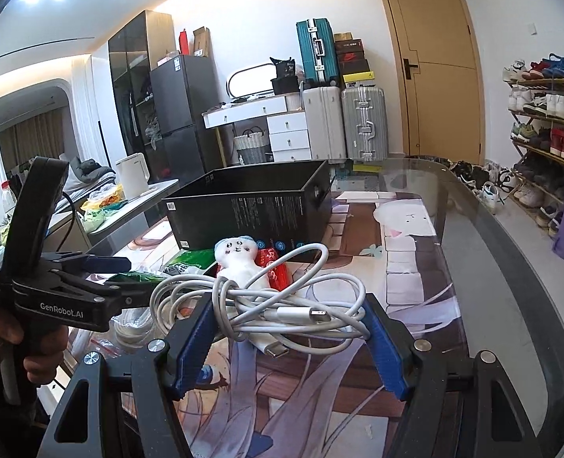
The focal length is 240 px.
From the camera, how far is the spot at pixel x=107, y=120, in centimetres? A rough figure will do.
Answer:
245 centimetres
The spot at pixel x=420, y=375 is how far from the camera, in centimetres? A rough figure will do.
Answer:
5 centimetres
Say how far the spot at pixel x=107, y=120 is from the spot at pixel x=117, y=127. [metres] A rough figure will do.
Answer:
0.26 metres
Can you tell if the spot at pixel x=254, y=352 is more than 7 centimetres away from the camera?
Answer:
yes
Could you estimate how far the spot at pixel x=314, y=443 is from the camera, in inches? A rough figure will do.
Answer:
3 inches
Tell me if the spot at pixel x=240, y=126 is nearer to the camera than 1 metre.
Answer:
no
